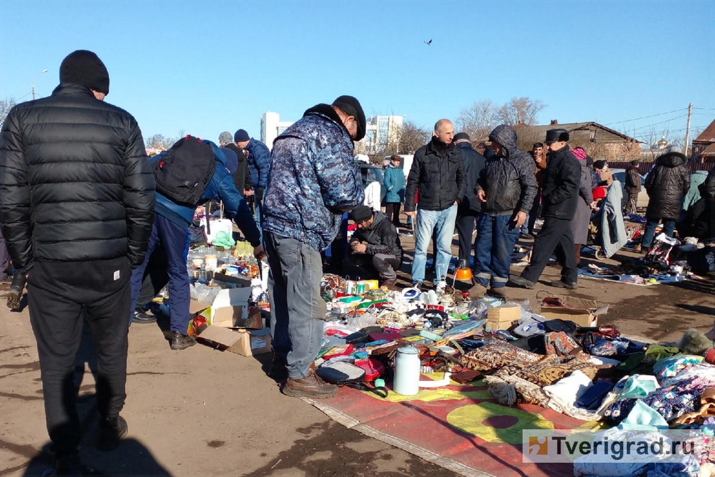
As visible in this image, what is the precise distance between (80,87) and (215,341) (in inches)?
108

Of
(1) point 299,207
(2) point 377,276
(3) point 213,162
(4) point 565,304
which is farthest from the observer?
(2) point 377,276

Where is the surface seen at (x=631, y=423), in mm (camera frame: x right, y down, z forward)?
(1593, 1073, 3494)

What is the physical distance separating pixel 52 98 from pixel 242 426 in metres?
2.20

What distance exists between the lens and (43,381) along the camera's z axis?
311 cm

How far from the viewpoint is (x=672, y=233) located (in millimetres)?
11422

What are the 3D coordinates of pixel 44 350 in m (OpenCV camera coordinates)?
(-1.60, 0.57, 3.07)

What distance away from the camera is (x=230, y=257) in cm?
927

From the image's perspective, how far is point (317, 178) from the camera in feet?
13.1

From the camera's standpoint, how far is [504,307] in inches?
230

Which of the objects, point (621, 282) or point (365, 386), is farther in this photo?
point (621, 282)

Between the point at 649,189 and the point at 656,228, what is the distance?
1.43 m

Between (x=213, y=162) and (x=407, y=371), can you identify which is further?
(x=213, y=162)

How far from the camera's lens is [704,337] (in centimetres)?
448

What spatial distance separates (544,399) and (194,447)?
2291 mm

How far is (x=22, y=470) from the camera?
10.4 ft

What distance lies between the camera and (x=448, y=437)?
11.8 feet

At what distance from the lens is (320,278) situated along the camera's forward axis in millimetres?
4184

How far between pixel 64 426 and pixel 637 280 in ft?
26.9

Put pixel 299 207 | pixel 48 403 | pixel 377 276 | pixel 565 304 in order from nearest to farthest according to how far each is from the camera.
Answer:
pixel 48 403, pixel 299 207, pixel 565 304, pixel 377 276

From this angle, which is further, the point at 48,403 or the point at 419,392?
the point at 419,392

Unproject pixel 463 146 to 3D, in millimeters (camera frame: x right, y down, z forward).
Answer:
(1581, -1369, 8930)

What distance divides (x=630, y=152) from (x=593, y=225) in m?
35.8
